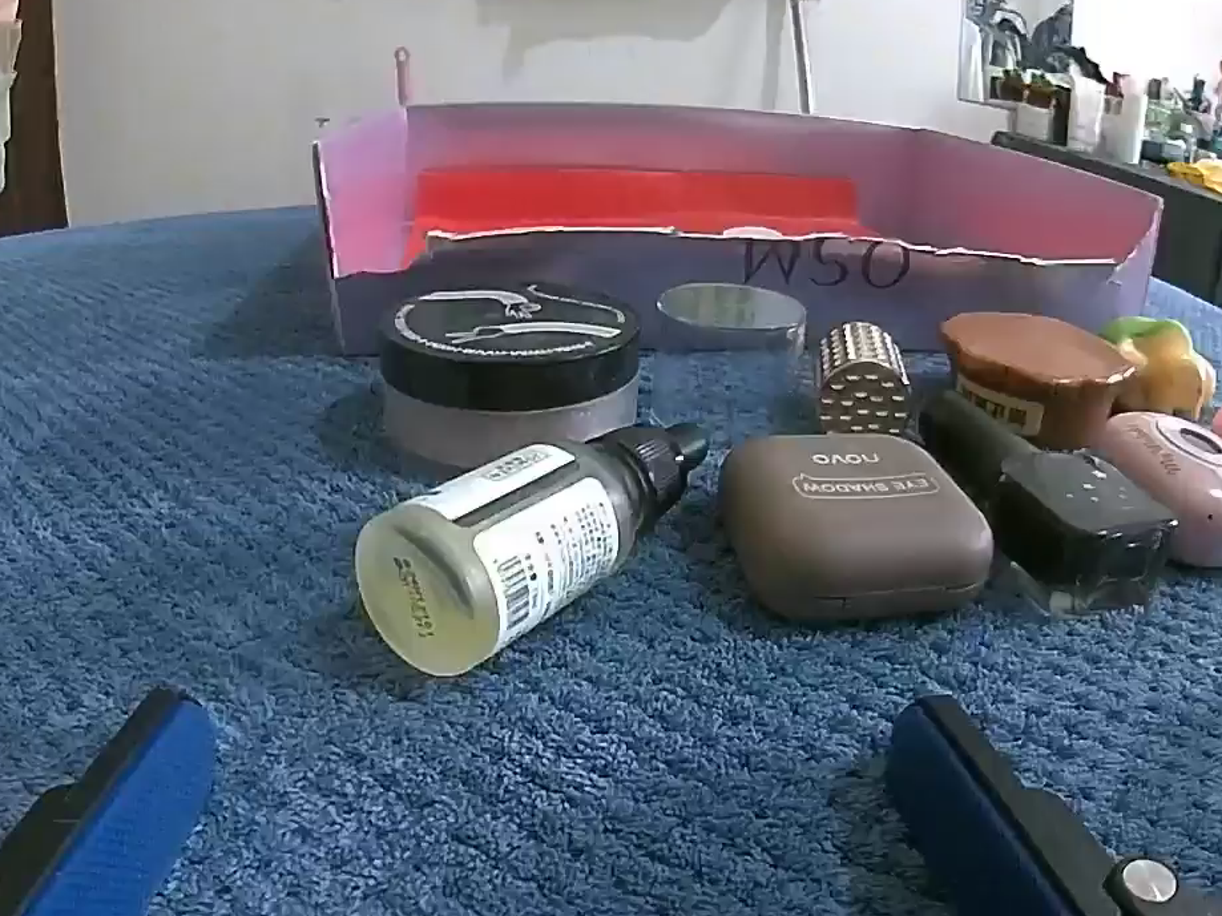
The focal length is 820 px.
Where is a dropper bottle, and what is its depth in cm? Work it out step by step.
Location: (515, 539)
Endpoints: (502, 457), (571, 603)
Apparent size = sqrt((571 - 502)^2 + (603 - 457)^2) = 161 px
Actual size: about 2.6 cm
Distance from the camera = focal length * actual size / apparent size = 820 * 2.6 / 161 = 13.2 cm
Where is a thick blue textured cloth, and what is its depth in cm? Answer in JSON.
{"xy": [49, 552], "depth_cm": 15.3}
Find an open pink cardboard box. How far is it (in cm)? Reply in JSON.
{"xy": [1020, 286], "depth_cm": 24.9}
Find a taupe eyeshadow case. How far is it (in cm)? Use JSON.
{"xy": [854, 525], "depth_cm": 13.6}
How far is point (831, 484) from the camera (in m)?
0.147
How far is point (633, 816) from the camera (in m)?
0.102
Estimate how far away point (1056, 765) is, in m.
0.103
